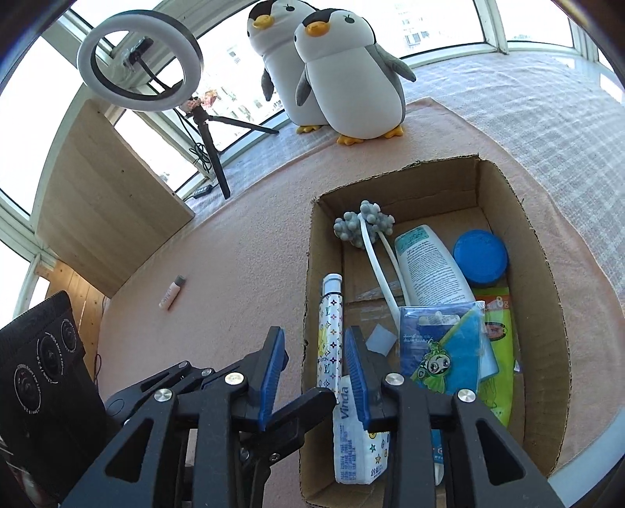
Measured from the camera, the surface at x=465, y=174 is 6.7 in away.
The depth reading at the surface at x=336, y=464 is 4.5 in.
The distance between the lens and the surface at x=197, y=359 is 11.6 in.
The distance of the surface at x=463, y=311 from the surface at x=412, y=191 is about 5.0 in.
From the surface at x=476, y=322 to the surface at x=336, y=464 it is 4.7 in.
